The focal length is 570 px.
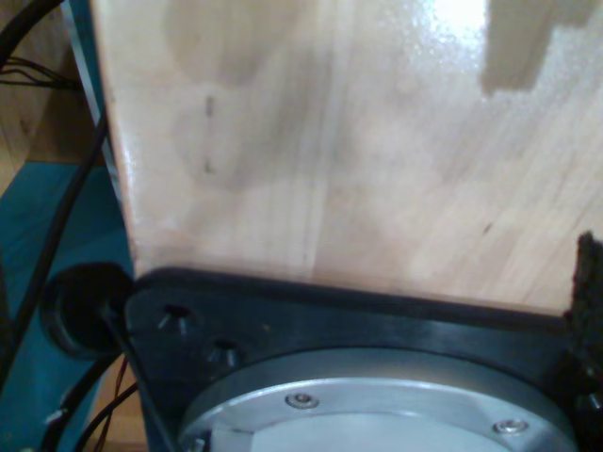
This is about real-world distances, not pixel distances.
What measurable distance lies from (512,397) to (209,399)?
0.07 metres

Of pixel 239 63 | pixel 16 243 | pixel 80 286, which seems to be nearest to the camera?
pixel 239 63

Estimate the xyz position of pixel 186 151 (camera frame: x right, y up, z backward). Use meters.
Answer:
(-0.021, 0.015, -0.107)

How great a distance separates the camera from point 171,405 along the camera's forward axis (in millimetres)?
162

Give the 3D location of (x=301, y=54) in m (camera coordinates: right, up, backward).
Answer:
(0.000, 0.028, -0.092)

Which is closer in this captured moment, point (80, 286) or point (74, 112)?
point (80, 286)

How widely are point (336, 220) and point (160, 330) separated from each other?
0.05 metres

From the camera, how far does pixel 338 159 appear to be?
0.347 ft

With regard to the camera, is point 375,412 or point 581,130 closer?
point 581,130

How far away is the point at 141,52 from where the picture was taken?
94 millimetres

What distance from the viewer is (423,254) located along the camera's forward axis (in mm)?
121

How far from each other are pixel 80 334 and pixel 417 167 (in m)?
0.09

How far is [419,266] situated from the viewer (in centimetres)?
12.3

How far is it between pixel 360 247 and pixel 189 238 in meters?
0.04

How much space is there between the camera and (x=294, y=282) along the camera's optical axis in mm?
130

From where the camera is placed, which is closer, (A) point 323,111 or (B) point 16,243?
(A) point 323,111

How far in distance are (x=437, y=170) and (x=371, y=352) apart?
0.05 meters

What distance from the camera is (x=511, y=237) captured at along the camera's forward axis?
0.379 ft

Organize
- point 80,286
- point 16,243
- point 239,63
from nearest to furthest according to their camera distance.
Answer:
point 239,63
point 80,286
point 16,243

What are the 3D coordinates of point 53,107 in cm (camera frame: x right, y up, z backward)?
(-46.3, 23.0, -108.8)

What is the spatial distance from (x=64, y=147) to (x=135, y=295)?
1120 mm

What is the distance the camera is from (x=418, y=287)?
0.13 m

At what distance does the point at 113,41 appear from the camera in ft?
0.30
